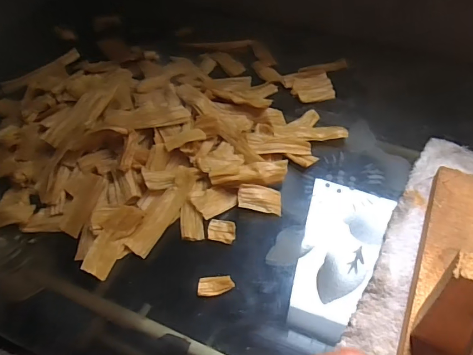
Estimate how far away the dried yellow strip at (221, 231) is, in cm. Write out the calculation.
Opposite edges: (207, 231), (235, 231)
Physical size ≈ 2.7 cm
Size in pixels = 235 - 207 = 28 px
Focal length ≈ 410 px
Depth = focal length × physical size / size in pixels = 410 × 2.7 / 28 = 39.5 cm
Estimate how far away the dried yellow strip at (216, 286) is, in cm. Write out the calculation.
Opposite edges: (197, 288), (235, 285)
Physical size ≈ 3.2 cm
Size in pixels = √((235 - 197)² + (288 - 285)²) = 38 px
Depth = focal length × physical size / size in pixels = 410 × 3.2 / 38 = 34.5 cm
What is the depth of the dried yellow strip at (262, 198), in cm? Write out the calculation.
Opposite edges: (237, 193), (281, 203)
Physical size ≈ 4.4 cm
Size in pixels = √((281 - 237)² + (203 - 193)²) = 45 px
Depth = focal length × physical size / size in pixels = 410 × 4.4 / 45 = 40.1 cm
